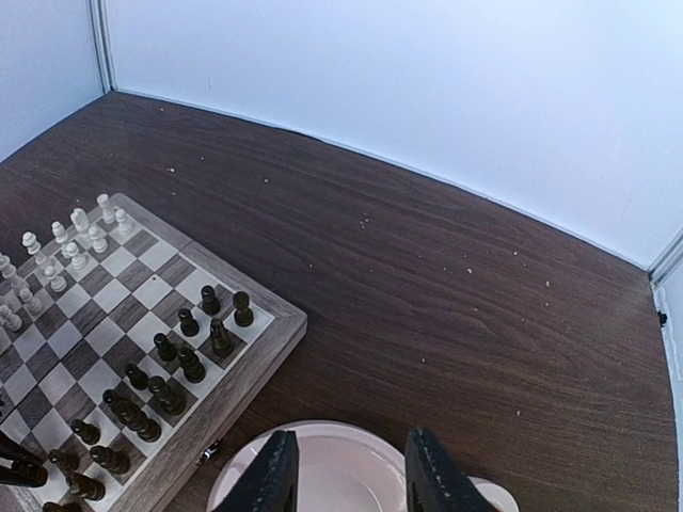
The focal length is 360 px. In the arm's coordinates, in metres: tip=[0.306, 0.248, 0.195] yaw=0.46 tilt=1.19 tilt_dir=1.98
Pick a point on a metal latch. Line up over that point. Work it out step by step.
Metal latch: at (211, 450)
Where the gripper would land: (323, 501)
Error right in the image ≈ -0.084 m
Error up in the image ≈ 0.029 m
Image right, in the arm's axes = (cos(yaw), sin(yaw)) = (cos(0.46), sin(0.46)) = (0.896, 0.444)
Image up, in the arm's axes = (-sin(yaw), cos(yaw)) = (-0.444, 0.896)
Move = error right × image right + error up × image up = -0.084 × (0.896, 0.444) + 0.029 × (-0.444, 0.896) = (-0.088, -0.011) m
Goal = tip + move = (0.306, 0.248) + (-0.088, -0.011) = (0.218, 0.237) m
Length of the move = √((-0.088)² + (-0.011)²) = 0.089 m
Lined up to begin with (within 0.02 m)? 0.089 ≥ 0.02, so no
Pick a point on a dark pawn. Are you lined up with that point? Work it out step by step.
Dark pawn: at (188, 324)
Where the gripper would land: (323, 501)
Error right in the image ≈ -0.114 m
Error up in the image ≈ 0.121 m
Image right, in the arm's axes = (cos(yaw), sin(yaw)) = (cos(0.46), sin(0.46)) = (0.896, 0.444)
Image up, in the arm's axes = (-sin(yaw), cos(yaw)) = (-0.444, 0.896)
Move = error right × image right + error up × image up = -0.114 × (0.896, 0.444) + 0.121 × (-0.444, 0.896) = (-0.156, 0.058) m
Goal = tip + move = (0.306, 0.248) + (-0.156, 0.058) = (0.150, 0.306) m
Length of the move = √((-0.156)² + 0.058²) = 0.166 m
Lined up (within 0.02 m)? 0.166 ≥ 0.02, so no
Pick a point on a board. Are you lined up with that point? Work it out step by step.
Board: at (69, 352)
Where the gripper would land: (323, 501)
Error right in the image ≈ -0.222 m
Error up in the image ≈ 0.081 m
Image right, in the arm's axes = (cos(yaw), sin(yaw)) = (cos(0.46), sin(0.46)) = (0.896, 0.444)
Image up, in the arm's axes = (-sin(yaw), cos(yaw)) = (-0.444, 0.896)
Move = error right × image right + error up × image up = -0.222 × (0.896, 0.444) + 0.081 × (-0.444, 0.896) = (-0.235, -0.026) m
Goal = tip + move = (0.306, 0.248) + (-0.235, -0.026) = (0.071, 0.222) m
Length of the move = √((-0.235)² + (-0.026)²) = 0.236 m
Lined up (within 0.02 m)? 0.236 ≥ 0.02, so no
